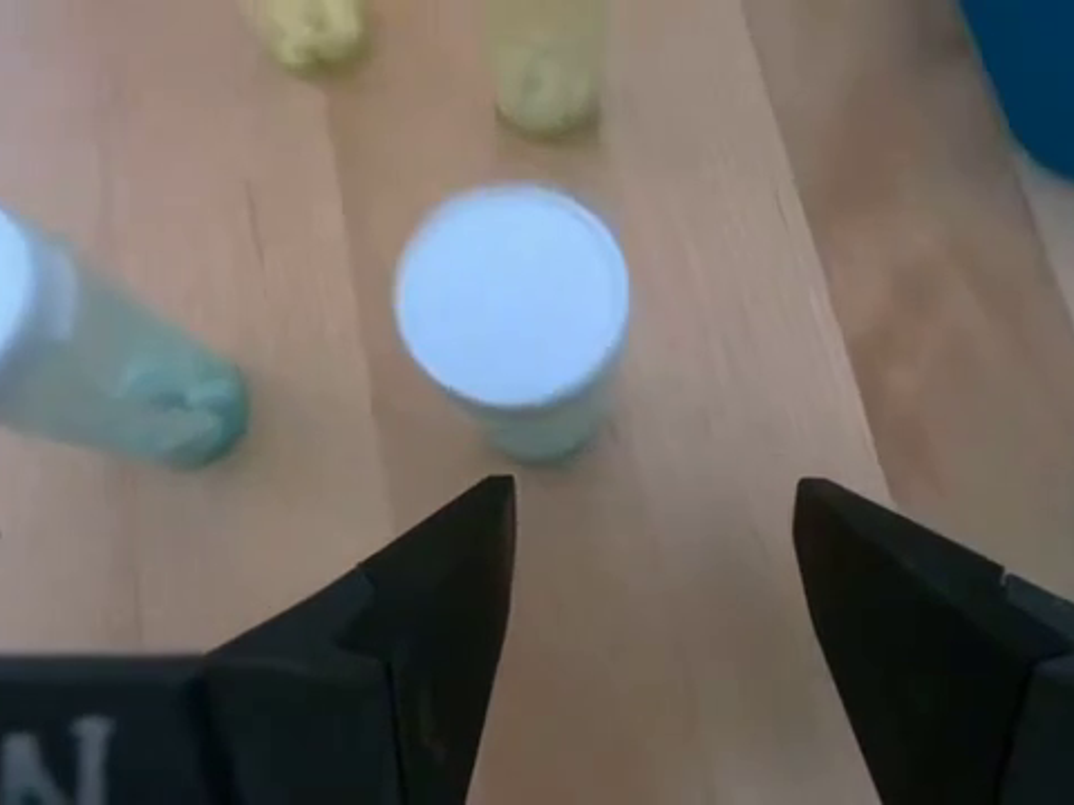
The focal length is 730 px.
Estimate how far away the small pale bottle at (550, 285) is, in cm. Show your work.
True size ≈ 2.6 cm
Edge pixels: (445, 389), (610, 228)
Size in the image = √((610 - 445)² + (389 - 228)²) = 231 px
Depth = focal length × true size / size in the image = 730 × 2.6 / 231 = 8.2 cm
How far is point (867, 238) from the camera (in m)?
0.150
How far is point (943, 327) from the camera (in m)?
0.146
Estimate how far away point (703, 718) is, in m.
0.128
